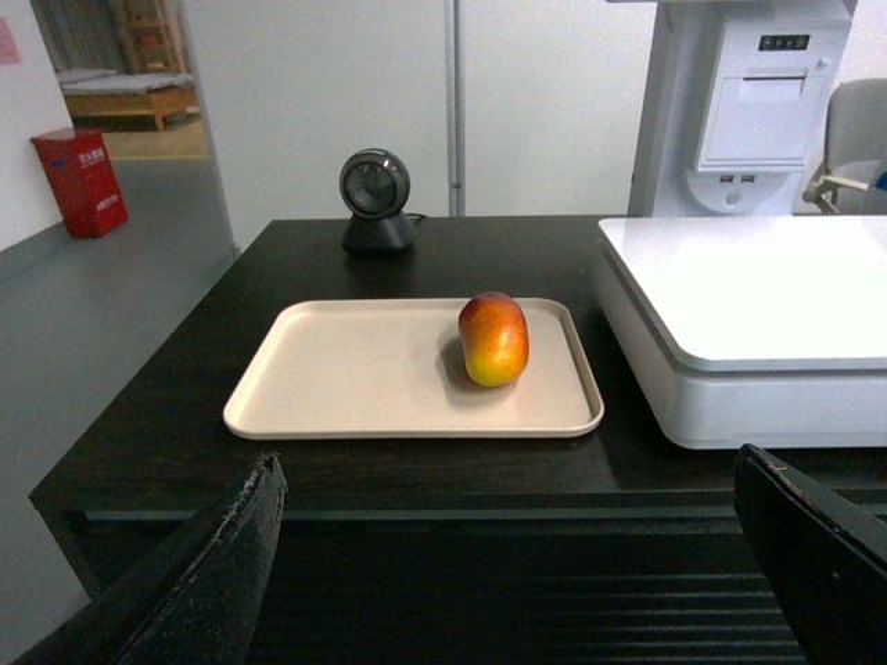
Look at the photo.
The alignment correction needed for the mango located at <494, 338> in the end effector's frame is 2.3 centimetres to the right and 16.1 centimetres down.
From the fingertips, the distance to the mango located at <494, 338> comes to 36.2 centimetres.
